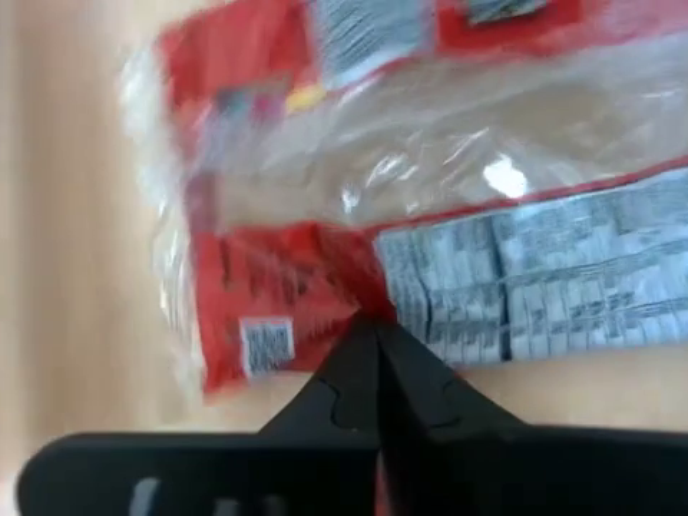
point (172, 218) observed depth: 125 millimeters.
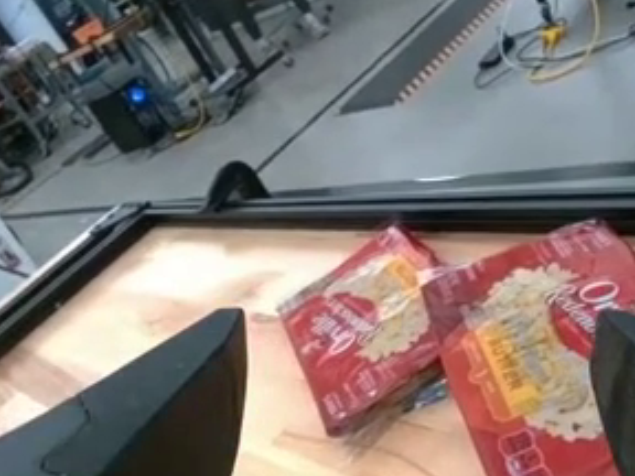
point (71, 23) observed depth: 4619 millimeters.
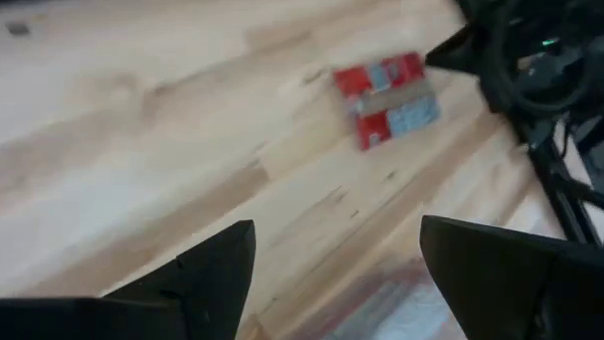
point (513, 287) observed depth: 62 millimeters.
